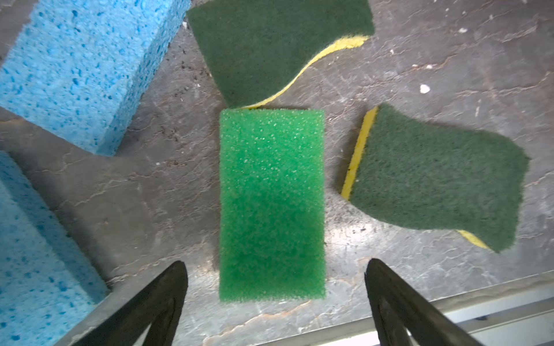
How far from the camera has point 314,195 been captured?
125mm

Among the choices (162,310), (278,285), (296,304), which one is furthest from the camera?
(296,304)

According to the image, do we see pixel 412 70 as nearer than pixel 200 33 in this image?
No

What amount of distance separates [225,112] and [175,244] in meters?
0.10

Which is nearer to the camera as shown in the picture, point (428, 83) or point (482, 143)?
point (482, 143)

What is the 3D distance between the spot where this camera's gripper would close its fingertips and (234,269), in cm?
3.6

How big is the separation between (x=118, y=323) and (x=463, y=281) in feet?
0.71

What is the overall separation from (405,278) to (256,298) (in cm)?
11.4

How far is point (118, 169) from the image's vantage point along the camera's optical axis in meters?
0.14

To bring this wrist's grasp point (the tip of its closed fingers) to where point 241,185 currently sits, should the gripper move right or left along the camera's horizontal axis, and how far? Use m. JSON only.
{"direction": "left", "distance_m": 0.022}

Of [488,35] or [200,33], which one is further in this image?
[488,35]

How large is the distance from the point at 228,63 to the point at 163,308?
4.93 inches

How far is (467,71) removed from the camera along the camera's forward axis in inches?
6.09

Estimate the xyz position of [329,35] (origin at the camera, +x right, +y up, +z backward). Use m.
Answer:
(0.035, 0.079, -0.126)

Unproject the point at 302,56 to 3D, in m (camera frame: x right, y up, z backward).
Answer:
(0.017, 0.066, -0.125)

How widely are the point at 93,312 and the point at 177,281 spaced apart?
104mm

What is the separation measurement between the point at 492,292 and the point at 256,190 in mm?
199

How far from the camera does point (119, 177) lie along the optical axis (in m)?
0.14

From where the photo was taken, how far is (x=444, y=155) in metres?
0.13

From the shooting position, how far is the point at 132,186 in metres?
0.14

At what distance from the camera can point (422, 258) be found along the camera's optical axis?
14.9 cm

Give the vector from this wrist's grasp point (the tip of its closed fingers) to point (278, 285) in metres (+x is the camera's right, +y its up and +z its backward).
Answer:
(0.001, -0.019, -0.025)

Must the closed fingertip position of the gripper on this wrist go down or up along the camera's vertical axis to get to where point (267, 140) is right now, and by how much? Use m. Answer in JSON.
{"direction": "up", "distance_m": 0.066}

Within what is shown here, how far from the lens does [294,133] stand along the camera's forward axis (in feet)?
0.41

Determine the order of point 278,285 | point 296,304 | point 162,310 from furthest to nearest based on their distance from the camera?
point 296,304
point 278,285
point 162,310

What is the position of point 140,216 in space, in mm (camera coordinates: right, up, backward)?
(-97, -34, -138)

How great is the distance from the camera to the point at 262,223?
0.12 meters
